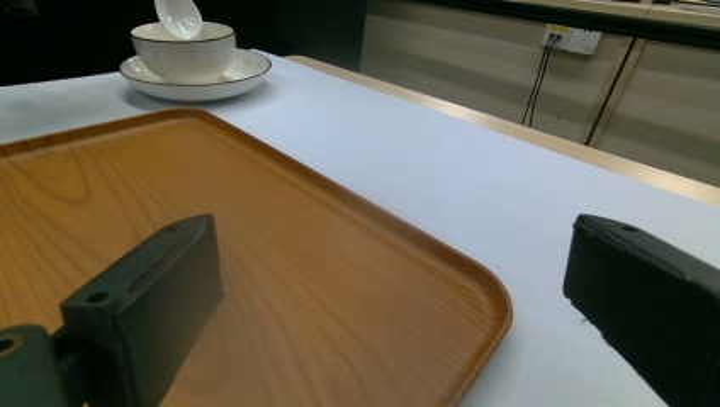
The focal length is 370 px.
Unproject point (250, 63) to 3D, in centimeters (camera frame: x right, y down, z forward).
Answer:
(-14.9, -19.1, 50.4)

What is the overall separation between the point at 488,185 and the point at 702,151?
1.261m

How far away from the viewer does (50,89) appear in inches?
17.49

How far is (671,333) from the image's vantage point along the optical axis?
0.066 m

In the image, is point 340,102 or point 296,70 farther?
point 296,70

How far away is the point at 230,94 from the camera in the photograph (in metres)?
0.430

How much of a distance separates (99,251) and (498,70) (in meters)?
1.429

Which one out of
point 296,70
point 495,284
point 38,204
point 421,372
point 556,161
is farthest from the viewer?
point 296,70

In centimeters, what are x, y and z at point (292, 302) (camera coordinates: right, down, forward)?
(-3.6, 5.4, 20.0)

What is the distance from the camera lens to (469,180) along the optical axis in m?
0.326

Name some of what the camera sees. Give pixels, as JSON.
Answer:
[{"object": "scoop", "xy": [179, 14]}]

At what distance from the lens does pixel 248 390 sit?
0.159m

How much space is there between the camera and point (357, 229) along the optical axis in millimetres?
255

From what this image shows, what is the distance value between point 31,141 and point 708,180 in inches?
63.73

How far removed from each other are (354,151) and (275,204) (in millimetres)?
114

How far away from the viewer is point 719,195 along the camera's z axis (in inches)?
14.66

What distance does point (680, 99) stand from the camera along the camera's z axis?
1.115 metres

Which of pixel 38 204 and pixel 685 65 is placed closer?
pixel 38 204
